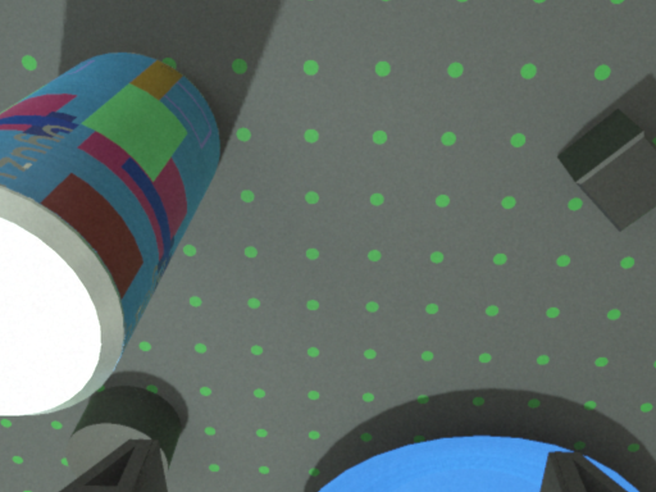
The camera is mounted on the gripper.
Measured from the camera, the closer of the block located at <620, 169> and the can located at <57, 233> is the can.
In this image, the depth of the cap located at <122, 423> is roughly 29.5 centimetres.
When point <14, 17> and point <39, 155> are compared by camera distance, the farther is point <14, 17>.
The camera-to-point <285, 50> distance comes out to 23.3 centimetres.
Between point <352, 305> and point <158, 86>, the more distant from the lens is point <352, 305>.
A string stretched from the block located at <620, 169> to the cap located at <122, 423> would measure 23.4 centimetres.
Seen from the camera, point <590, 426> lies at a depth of 31.4 centimetres.
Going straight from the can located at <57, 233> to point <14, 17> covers 13.7 centimetres.
